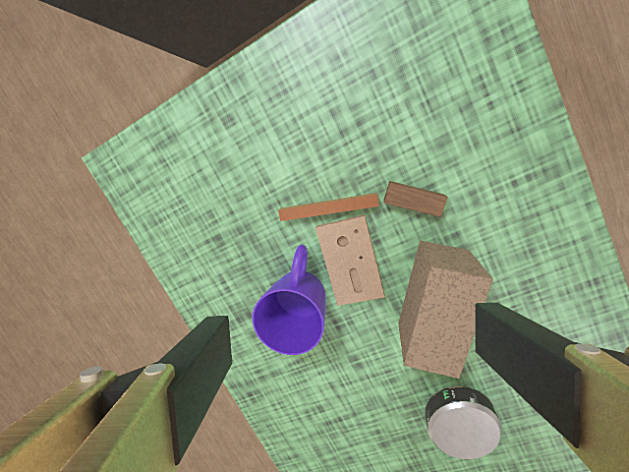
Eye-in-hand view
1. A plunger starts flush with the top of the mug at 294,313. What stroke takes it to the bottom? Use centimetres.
6.8 cm
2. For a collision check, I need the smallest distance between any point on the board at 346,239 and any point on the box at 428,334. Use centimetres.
2.4 cm
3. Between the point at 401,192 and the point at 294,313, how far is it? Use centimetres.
20.3 cm
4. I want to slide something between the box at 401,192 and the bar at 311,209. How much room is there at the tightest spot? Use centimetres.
0.6 cm
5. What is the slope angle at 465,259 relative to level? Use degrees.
90 degrees
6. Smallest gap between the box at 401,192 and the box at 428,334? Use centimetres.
3.4 cm
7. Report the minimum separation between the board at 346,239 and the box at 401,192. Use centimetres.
2.6 cm
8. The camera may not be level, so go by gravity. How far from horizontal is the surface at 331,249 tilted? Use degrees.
0 degrees
